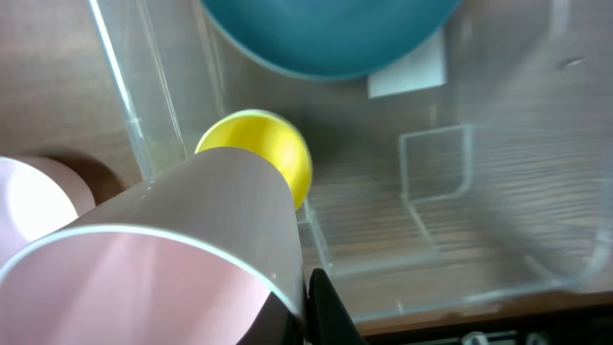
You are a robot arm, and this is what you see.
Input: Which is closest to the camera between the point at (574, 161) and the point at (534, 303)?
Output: the point at (574, 161)
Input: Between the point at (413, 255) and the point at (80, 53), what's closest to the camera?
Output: the point at (80, 53)
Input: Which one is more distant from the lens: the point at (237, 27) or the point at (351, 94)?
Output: the point at (351, 94)
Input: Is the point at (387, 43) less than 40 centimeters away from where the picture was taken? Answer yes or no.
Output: yes
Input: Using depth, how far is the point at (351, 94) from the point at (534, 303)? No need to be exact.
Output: ~34 centimeters
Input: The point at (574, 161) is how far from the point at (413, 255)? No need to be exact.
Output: ~20 centimeters
